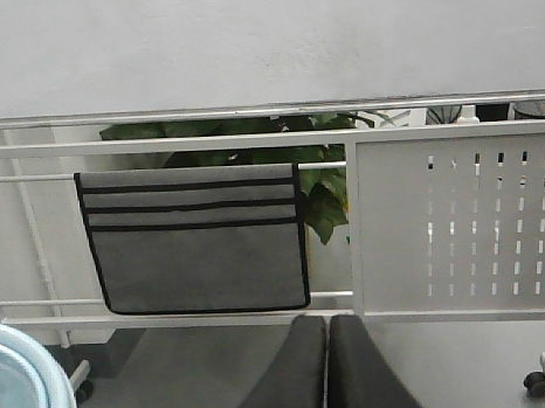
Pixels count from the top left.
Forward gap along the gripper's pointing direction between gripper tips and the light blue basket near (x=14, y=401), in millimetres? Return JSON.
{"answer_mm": 123}
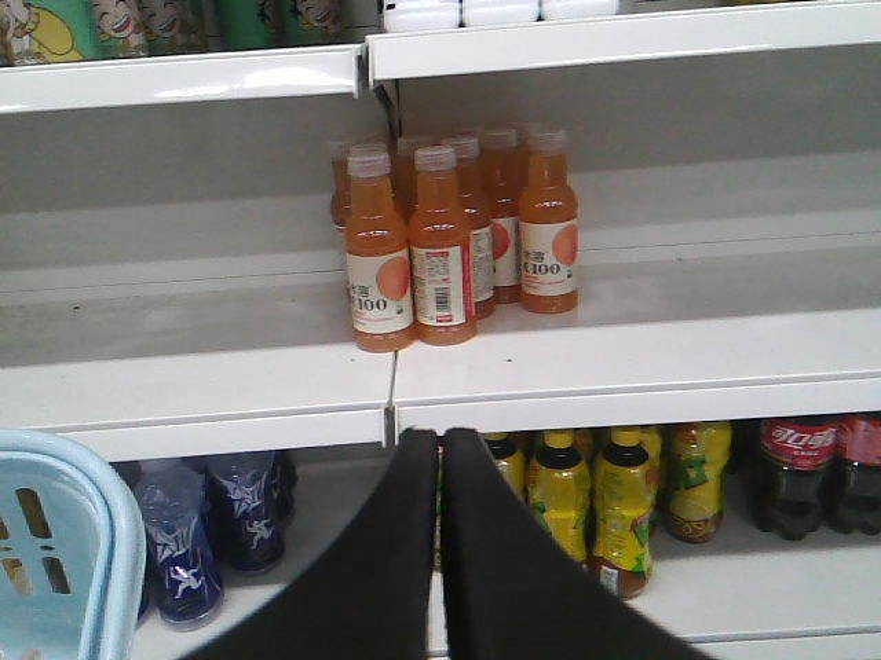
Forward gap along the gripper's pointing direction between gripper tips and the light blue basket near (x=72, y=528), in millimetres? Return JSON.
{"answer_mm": 121}
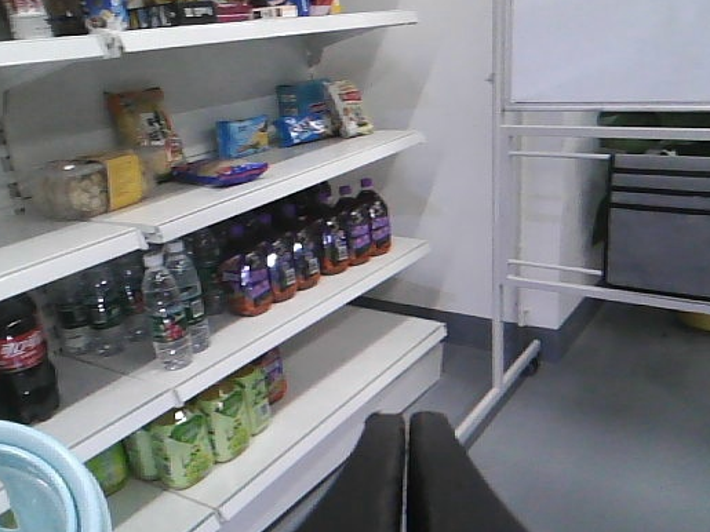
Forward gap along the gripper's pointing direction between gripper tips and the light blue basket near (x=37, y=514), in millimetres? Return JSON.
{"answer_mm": 124}
